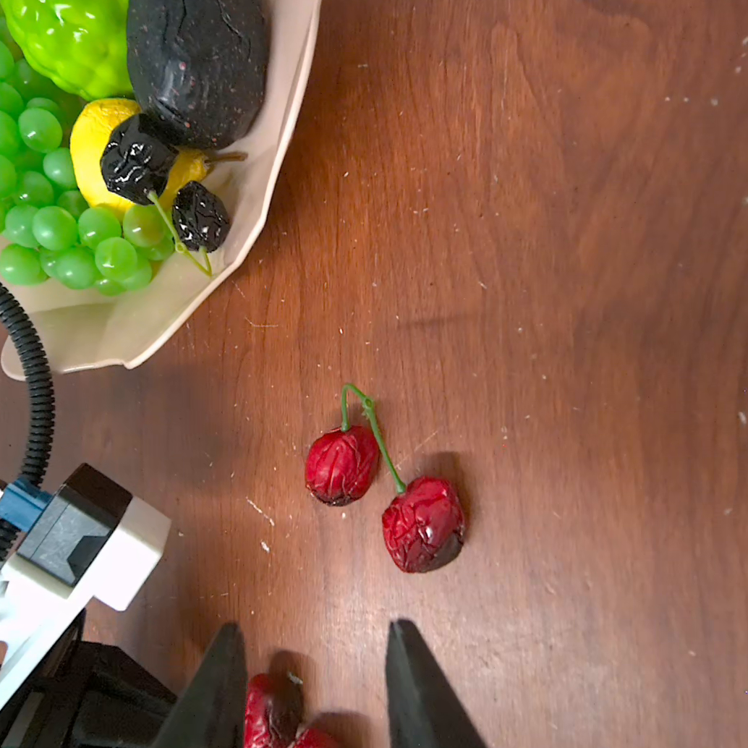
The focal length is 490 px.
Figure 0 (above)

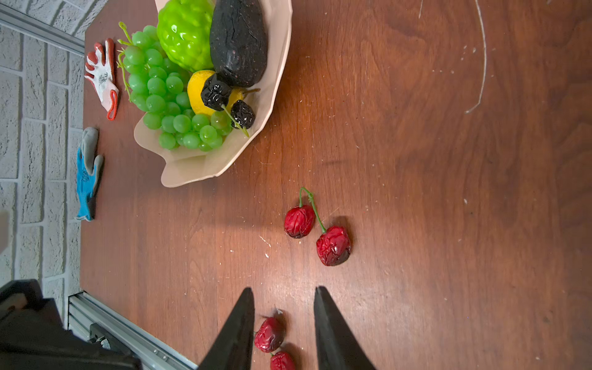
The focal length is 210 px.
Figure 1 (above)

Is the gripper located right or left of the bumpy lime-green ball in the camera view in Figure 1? right
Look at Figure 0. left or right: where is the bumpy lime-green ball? left
